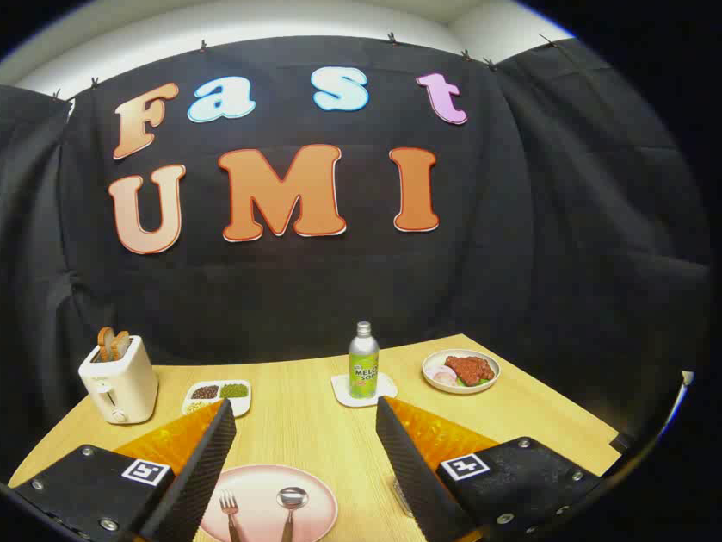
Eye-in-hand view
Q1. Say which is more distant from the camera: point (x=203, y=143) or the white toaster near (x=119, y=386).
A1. point (x=203, y=143)

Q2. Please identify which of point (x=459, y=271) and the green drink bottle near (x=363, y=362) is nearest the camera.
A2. green drink bottle near (x=363, y=362)

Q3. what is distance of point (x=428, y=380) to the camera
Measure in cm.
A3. 58.8

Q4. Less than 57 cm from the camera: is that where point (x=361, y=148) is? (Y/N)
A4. N

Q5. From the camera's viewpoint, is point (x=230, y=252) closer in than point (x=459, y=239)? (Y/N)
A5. Y

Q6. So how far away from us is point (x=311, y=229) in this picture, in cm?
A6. 80.0

